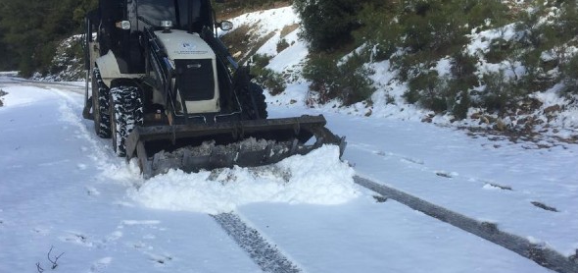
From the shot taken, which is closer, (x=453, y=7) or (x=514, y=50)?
(x=514, y=50)

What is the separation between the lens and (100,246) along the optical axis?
163 inches

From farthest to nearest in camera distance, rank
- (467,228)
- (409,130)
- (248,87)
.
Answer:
1. (409,130)
2. (248,87)
3. (467,228)

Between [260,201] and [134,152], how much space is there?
179cm

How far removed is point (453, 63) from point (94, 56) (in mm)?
7602

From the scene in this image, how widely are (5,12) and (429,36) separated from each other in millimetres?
38463

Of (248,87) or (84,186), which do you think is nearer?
(84,186)

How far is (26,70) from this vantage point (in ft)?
128

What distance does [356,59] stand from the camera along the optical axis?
13305 mm

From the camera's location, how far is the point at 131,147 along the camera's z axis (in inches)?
232

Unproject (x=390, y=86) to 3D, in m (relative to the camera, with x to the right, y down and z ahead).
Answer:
(2.40, -1.18, 11.93)

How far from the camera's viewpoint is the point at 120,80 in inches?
312

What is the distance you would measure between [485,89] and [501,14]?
10.1ft

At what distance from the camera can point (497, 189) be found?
5623mm

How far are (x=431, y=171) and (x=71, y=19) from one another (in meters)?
40.3

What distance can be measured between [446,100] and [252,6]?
20.9 metres

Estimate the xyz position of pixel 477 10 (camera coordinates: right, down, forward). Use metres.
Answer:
(4.55, -3.04, 12.18)

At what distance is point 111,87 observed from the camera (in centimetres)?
767

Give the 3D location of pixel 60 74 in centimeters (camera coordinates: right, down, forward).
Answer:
(-1689, -459, 3619)

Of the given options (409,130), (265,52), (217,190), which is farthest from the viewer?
(265,52)

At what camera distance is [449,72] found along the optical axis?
35.8ft

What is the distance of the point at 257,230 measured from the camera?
4.53 metres

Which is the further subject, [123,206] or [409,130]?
[409,130]
